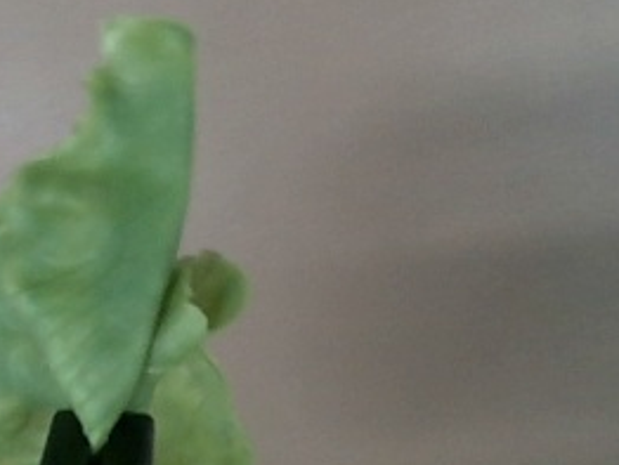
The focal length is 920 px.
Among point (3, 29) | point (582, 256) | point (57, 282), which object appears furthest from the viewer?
point (582, 256)

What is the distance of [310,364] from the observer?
16.42 inches

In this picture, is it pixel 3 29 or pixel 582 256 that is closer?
pixel 3 29

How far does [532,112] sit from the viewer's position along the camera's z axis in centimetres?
40.9

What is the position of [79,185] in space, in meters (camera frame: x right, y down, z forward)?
(-0.039, -0.008, 0.150)

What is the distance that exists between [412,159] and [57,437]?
0.925ft

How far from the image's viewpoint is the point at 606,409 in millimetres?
426

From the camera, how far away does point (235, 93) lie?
401 millimetres

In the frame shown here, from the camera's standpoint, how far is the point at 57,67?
1.298 feet

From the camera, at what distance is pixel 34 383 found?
152 millimetres

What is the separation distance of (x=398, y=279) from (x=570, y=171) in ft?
0.284

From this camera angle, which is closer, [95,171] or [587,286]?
[95,171]

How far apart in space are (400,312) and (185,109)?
0.881 ft

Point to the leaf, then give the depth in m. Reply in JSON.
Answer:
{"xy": [100, 267], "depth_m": 0.150}

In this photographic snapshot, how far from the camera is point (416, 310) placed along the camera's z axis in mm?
417

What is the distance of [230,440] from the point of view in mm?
166

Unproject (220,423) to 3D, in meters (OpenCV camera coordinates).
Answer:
(-0.016, 0.034, 0.165)

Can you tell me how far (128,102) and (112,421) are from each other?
5.3 centimetres
